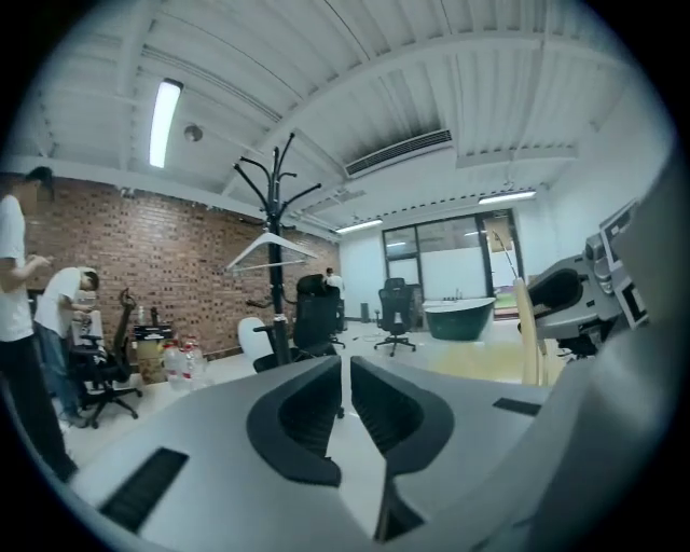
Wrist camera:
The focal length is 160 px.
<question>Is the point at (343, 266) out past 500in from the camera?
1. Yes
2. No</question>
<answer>2</answer>
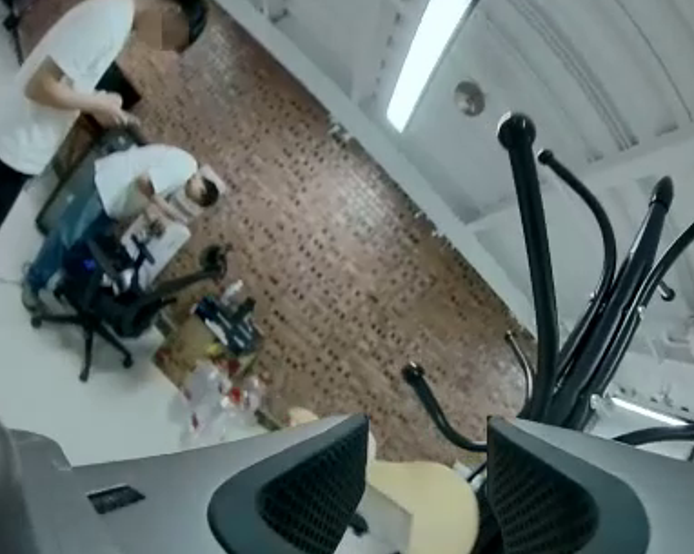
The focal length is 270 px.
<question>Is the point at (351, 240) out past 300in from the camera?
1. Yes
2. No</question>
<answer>2</answer>
